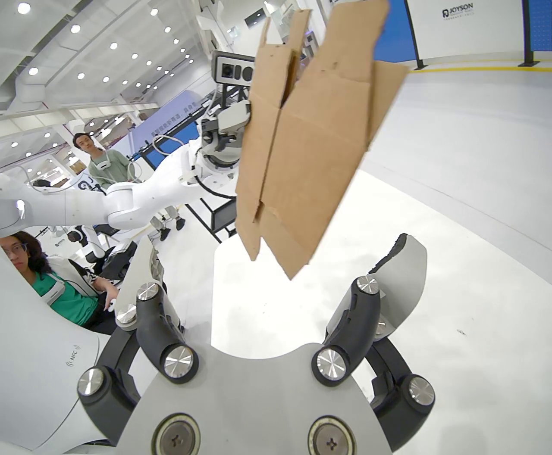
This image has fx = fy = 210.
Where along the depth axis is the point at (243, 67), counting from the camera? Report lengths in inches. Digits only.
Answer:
10.7
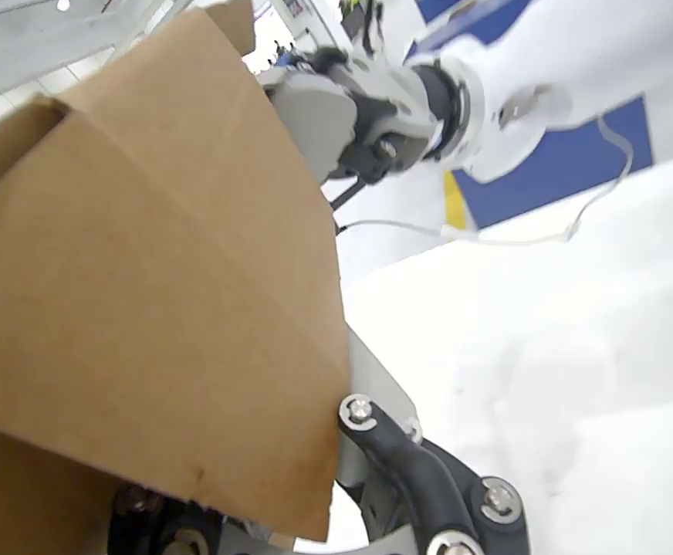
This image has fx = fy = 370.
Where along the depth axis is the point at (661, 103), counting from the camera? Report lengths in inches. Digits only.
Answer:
65.7
